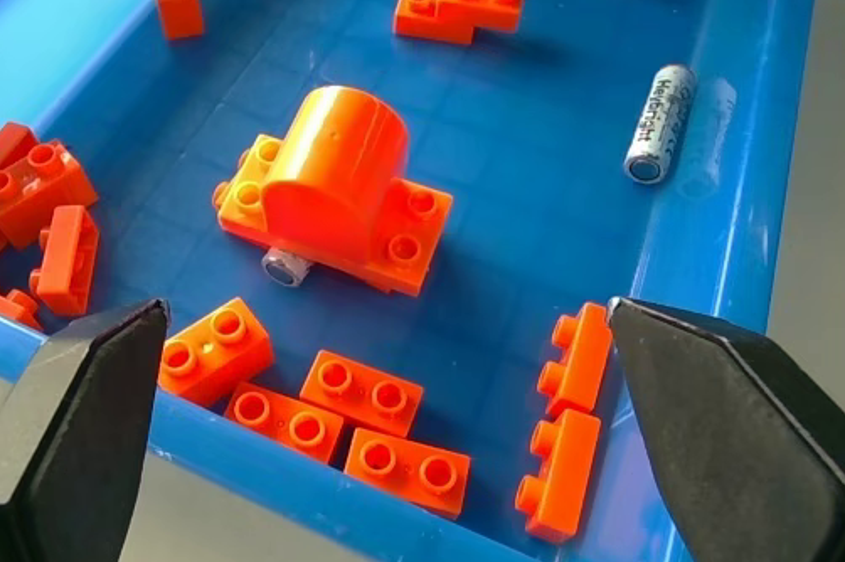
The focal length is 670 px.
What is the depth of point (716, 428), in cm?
7.7
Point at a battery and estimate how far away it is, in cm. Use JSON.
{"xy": [660, 130], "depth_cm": 19.0}
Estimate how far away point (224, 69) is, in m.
0.222
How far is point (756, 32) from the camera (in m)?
0.162
